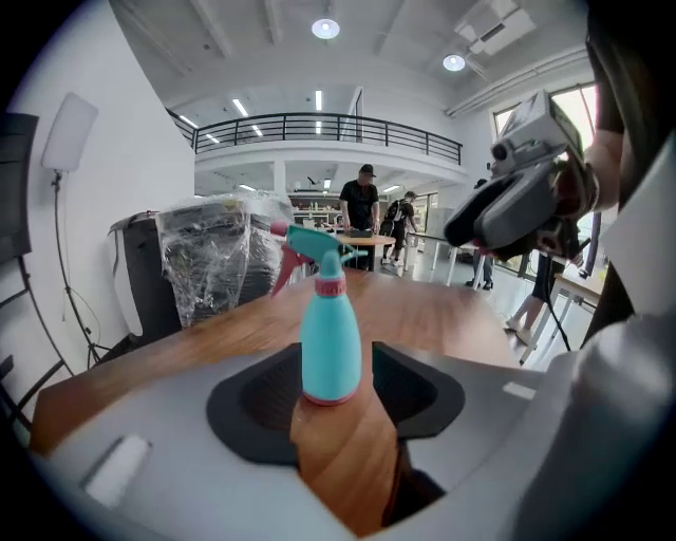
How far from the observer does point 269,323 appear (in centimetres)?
30.3

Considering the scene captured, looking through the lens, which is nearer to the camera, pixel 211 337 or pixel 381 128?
pixel 211 337

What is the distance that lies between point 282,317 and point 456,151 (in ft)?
19.10

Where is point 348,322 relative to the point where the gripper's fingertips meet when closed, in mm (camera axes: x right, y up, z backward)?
(2, 1, -32)

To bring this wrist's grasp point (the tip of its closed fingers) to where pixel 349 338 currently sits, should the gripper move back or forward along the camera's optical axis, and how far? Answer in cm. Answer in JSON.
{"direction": "forward", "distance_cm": 3.1}

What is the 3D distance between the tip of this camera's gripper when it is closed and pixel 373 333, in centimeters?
20.4

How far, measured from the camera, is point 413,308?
37.6cm

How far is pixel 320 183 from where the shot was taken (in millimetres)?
4256

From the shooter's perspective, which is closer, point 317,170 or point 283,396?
point 283,396

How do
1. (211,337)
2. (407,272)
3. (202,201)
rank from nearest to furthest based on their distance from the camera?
(211,337) < (202,201) < (407,272)

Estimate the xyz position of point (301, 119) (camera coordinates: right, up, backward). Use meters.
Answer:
(-0.875, 3.579, -3.043)

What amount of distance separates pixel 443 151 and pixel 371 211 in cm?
374.5

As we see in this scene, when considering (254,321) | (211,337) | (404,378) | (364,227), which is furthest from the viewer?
(364,227)

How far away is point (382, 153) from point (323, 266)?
4176 millimetres

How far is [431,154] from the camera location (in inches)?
134.41

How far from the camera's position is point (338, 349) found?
13.7 cm

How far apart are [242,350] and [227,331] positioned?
69mm

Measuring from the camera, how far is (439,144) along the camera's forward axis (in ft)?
10.83

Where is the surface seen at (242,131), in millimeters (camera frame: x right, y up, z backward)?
(-2358, 3346, -2904)

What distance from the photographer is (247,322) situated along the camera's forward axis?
0.30 m

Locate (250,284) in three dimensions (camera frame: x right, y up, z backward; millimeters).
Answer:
(-320, -70, -546)

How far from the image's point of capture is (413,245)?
10.289 feet

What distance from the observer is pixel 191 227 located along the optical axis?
1.315 feet

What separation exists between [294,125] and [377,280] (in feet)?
14.62

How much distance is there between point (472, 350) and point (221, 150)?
503.4cm

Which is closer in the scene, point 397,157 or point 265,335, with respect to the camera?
point 265,335

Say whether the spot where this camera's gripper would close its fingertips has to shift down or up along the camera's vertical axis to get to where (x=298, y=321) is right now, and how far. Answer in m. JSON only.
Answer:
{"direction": "down", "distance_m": 0.064}
